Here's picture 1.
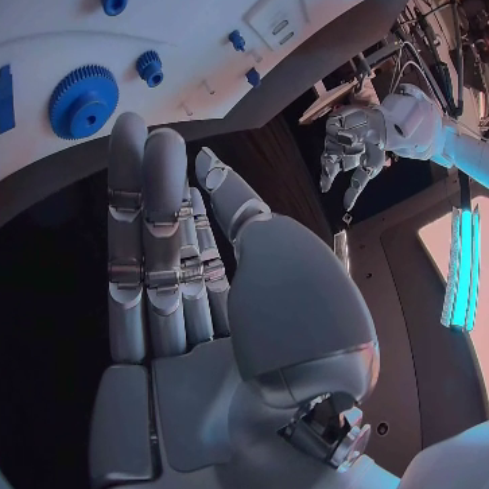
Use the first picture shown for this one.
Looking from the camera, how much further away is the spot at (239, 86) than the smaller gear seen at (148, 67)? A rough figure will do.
6 inches.

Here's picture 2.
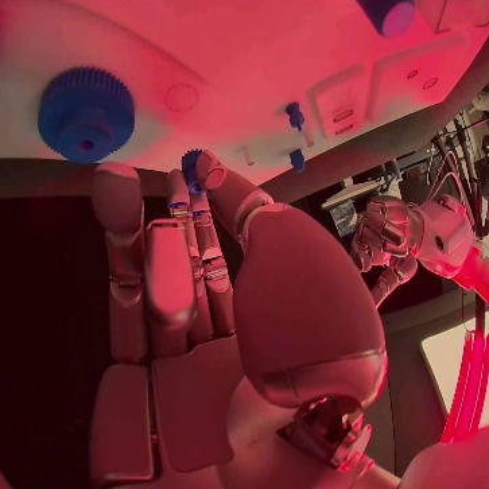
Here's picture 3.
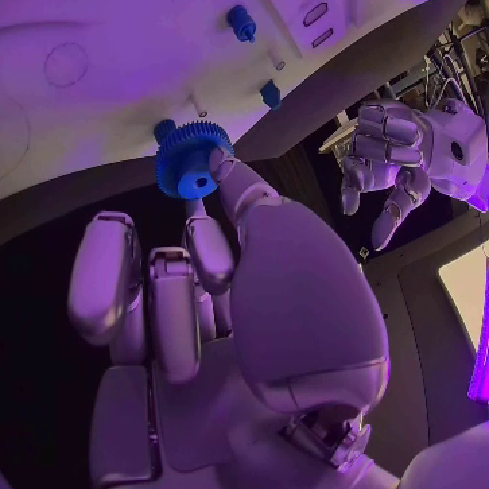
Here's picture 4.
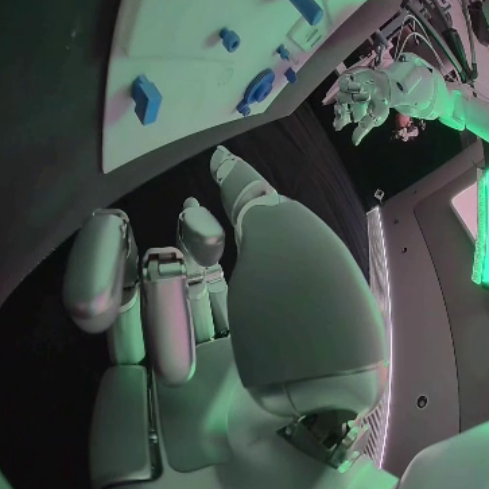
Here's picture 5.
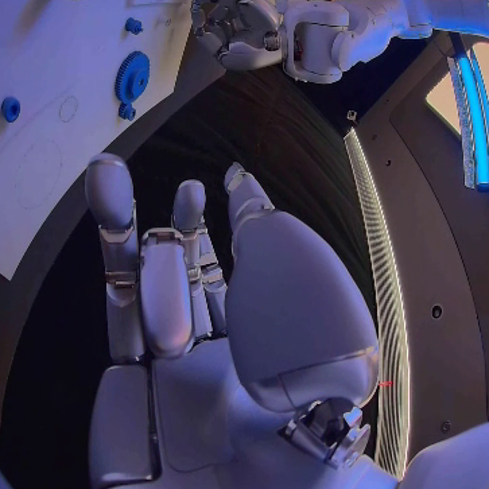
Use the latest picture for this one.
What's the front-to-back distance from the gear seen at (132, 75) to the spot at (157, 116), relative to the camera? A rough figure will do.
7 inches.

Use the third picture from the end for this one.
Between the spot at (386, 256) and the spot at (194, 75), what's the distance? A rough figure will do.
130 inches.

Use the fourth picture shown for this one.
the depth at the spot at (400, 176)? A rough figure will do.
88 inches.

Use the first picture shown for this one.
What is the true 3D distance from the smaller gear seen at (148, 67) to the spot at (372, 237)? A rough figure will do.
119 inches.

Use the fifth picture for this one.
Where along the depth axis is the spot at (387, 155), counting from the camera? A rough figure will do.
66 inches.

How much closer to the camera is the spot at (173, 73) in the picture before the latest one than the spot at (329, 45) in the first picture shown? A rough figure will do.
6 inches.

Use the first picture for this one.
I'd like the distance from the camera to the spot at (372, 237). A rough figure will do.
92 inches.

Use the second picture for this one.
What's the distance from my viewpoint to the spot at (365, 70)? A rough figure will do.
4 inches.

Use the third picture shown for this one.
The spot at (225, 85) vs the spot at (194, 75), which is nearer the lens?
The spot at (194, 75).

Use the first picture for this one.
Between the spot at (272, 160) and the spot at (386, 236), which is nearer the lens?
The spot at (272, 160).

